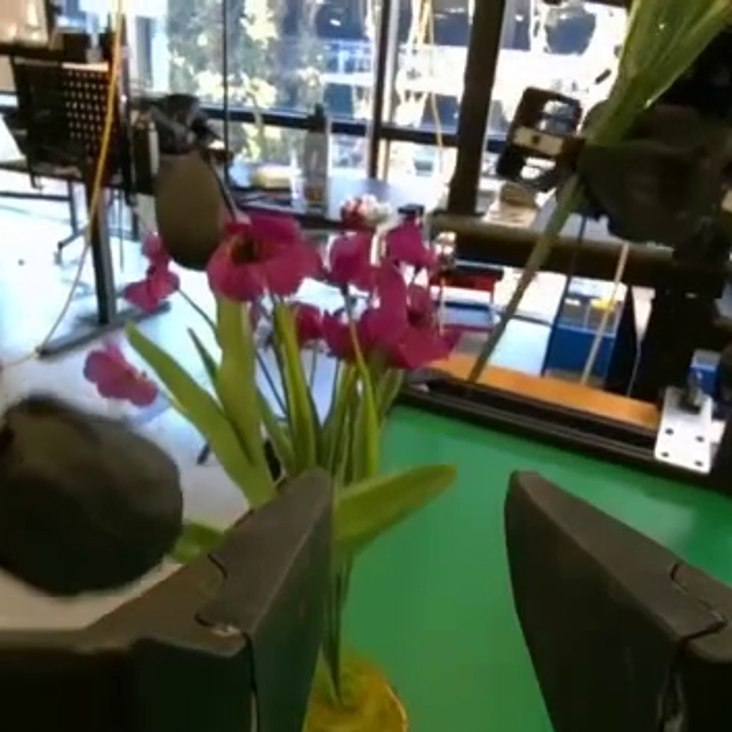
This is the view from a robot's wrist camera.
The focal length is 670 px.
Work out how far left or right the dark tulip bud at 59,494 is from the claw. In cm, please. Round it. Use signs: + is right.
-6

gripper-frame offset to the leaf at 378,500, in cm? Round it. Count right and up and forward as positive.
[-1, -4, 6]

